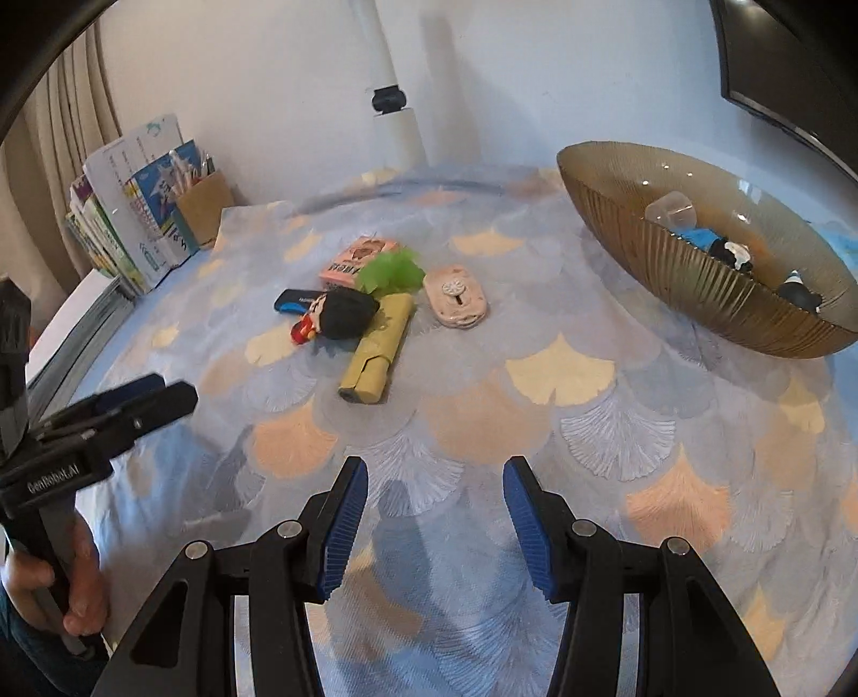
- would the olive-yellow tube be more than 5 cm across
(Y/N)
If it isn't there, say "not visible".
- N.
